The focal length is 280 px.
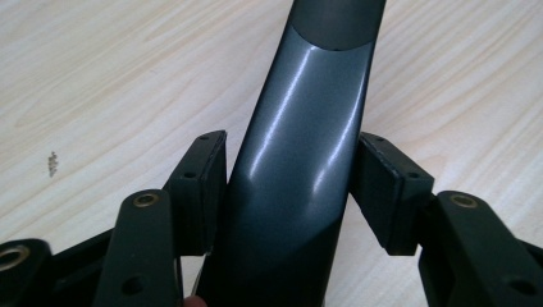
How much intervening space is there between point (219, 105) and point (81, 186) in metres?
0.096

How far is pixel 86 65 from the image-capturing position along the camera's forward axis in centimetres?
19.0

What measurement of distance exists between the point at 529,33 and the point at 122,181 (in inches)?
10.93

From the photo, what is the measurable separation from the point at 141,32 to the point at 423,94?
0.640 feet

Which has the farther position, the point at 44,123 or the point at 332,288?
the point at 44,123

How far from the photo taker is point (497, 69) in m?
0.177

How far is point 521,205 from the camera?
0.153 meters

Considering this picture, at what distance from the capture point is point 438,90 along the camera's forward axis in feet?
0.571

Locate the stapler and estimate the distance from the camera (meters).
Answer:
[301,166], 0.091 meters

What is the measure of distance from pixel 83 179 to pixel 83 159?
1.3 cm

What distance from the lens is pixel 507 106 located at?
169 millimetres

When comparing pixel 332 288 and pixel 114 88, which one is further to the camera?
pixel 114 88

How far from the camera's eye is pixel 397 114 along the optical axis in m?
0.171

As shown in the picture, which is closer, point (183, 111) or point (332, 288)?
point (332, 288)

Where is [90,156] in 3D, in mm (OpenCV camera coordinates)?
(-112, 2, 171)

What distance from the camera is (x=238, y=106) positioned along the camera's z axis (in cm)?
17.7

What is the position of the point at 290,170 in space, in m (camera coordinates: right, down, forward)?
(0.006, 0.006, 0.091)

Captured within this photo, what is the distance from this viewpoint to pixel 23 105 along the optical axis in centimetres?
18.3
